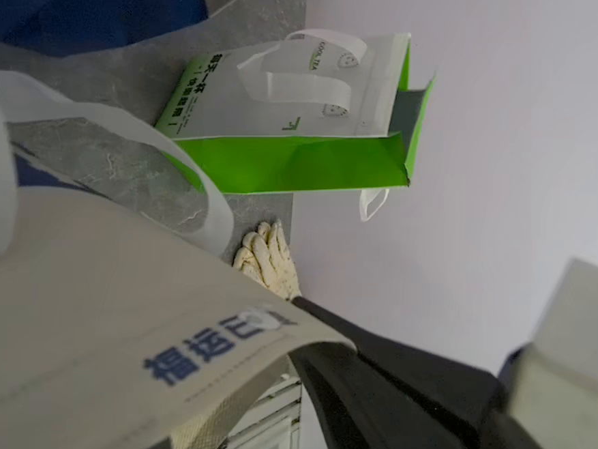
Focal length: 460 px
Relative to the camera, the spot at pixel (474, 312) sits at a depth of 72.2 cm.
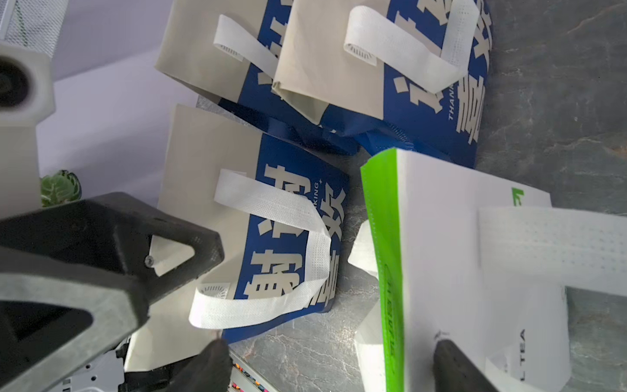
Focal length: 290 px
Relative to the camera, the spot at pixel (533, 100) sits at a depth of 30.9 cm.
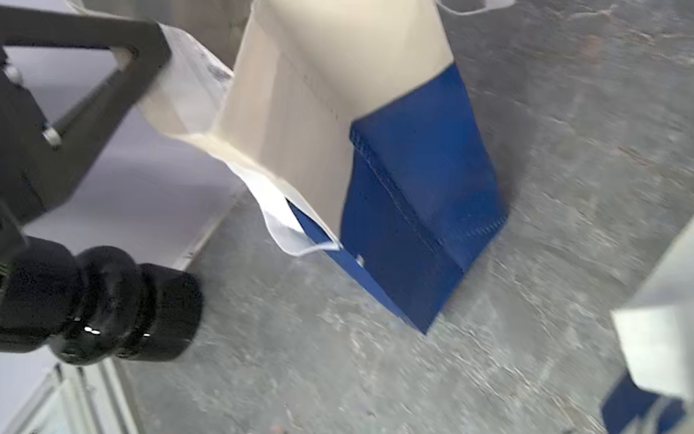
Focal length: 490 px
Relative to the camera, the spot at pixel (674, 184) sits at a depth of 31.5 cm.
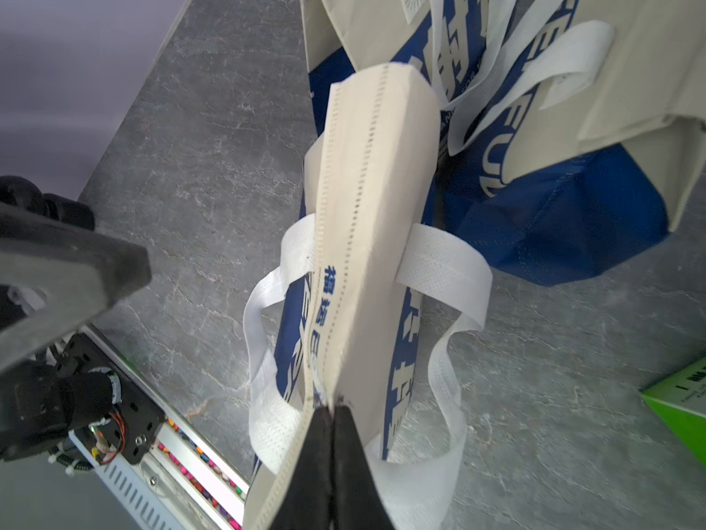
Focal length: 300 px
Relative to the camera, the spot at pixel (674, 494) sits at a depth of 29.3 cm.
